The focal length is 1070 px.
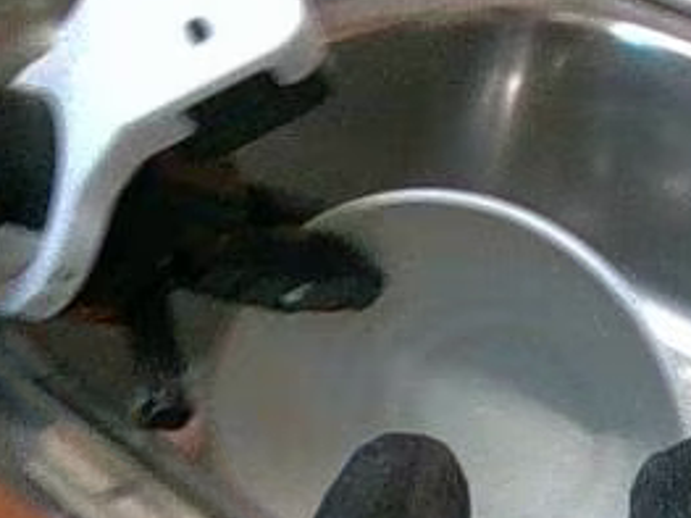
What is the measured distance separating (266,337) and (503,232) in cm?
8.0

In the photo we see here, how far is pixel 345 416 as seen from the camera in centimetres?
35.1

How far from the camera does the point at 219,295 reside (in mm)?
306

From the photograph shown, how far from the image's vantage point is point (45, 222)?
0.26m

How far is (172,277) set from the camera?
0.957 feet

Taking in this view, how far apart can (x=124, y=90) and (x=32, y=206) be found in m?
0.04

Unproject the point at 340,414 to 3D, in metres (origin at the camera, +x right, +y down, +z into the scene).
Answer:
(-0.002, 0.052, 0.350)

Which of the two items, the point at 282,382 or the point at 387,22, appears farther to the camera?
the point at 387,22

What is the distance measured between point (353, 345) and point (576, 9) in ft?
0.87

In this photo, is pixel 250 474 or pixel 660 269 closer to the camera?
pixel 250 474

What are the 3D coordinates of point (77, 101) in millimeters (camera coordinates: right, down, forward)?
(-62, -36, 260)

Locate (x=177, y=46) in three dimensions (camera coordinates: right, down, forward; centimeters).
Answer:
(-3.7, -4.7, 24.9)

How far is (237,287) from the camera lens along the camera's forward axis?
303 mm

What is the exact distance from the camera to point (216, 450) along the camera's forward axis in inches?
12.61

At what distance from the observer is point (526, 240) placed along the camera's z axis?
1.051ft

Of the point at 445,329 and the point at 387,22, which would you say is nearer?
the point at 445,329

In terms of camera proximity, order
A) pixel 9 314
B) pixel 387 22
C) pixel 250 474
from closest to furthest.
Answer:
pixel 9 314
pixel 250 474
pixel 387 22

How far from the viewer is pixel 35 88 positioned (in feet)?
0.90

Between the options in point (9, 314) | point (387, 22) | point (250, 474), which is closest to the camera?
point (9, 314)

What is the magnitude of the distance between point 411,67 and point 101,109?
281 mm

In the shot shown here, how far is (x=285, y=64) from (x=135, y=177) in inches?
1.89

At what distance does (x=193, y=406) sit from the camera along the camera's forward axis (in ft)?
1.02

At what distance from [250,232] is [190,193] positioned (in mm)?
26
